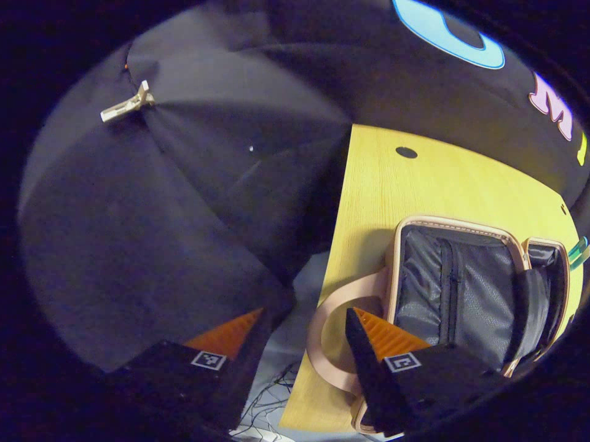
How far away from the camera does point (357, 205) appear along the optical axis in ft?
1.02

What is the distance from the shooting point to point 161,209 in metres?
0.25

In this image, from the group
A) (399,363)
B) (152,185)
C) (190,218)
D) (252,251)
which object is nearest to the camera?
(399,363)

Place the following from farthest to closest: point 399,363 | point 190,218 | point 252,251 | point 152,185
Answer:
point 252,251 > point 190,218 > point 152,185 > point 399,363

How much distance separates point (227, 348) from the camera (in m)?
0.08

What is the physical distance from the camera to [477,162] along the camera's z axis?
0.34 metres

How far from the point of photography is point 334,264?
259 millimetres

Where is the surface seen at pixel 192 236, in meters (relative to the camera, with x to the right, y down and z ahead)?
(-0.171, 0.027, 0.300)

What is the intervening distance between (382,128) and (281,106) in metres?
0.28

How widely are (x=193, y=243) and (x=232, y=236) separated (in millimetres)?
87

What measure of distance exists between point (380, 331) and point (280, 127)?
417 millimetres

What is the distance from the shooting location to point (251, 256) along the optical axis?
42.8cm

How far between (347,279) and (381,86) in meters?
0.44

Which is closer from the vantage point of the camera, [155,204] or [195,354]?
[195,354]

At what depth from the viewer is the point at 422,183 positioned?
32.4 cm

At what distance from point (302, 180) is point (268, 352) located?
0.78 meters

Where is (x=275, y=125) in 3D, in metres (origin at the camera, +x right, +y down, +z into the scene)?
(-0.046, -0.221, 0.363)

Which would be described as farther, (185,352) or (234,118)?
(234,118)

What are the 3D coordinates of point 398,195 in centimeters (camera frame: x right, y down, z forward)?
(18.1, -5.2, 31.5)

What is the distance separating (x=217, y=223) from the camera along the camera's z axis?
1.122ft

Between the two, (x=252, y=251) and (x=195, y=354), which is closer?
(x=195, y=354)

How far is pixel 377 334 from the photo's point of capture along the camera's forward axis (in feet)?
0.31

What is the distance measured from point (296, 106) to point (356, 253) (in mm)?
349
